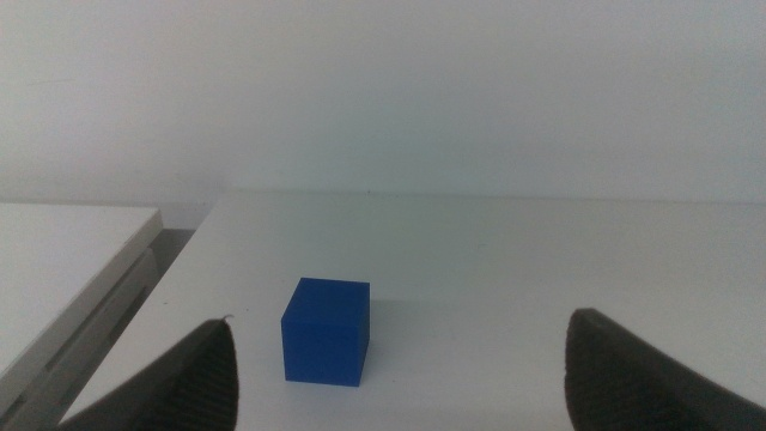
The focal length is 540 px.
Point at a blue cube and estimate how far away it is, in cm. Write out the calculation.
Pixel: (326, 319)
Edges: (321, 382), (329, 281)
Size in the image = √((329 − 321)² + (382 − 281)²) = 101 px
Actual size ≈ 6.8 cm
Distance from the camera = focal length × actual size / size in the image = 540 × 6.8 / 101 = 36.4 cm
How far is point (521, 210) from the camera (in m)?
0.611
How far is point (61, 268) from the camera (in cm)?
49.3
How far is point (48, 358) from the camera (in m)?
0.417
